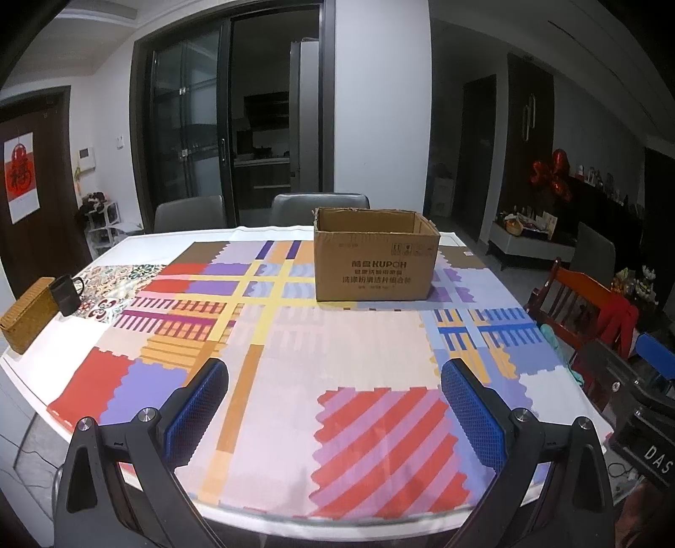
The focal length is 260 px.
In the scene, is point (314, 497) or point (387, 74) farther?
point (387, 74)

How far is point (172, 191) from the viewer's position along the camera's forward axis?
1668mm

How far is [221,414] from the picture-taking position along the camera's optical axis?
0.296 metres

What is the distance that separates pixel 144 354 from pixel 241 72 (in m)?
3.969

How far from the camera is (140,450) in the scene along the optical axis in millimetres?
48

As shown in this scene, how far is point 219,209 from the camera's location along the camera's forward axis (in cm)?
99.4

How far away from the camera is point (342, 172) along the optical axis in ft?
4.907

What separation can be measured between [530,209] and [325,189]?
7.313ft

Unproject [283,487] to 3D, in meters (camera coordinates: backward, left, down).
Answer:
(-0.218, 0.056, 0.220)

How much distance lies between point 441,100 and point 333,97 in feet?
8.965

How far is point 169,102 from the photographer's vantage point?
126.5cm

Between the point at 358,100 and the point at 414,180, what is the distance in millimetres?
616

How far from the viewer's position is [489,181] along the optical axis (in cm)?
236.9

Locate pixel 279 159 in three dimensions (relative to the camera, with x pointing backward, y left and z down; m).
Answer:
(-3.170, 0.744, -1.718)

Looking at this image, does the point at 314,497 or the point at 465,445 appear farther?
the point at 465,445

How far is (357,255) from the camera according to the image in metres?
0.462

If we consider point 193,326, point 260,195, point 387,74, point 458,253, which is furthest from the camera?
point 260,195
